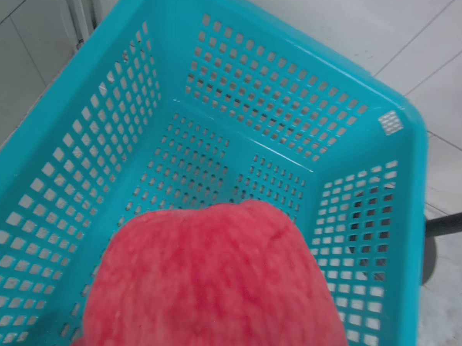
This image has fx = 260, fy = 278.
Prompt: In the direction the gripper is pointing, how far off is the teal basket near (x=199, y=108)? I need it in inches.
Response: 9.1 in

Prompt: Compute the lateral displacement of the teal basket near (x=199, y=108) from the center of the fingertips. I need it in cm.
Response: left by 2.2 cm

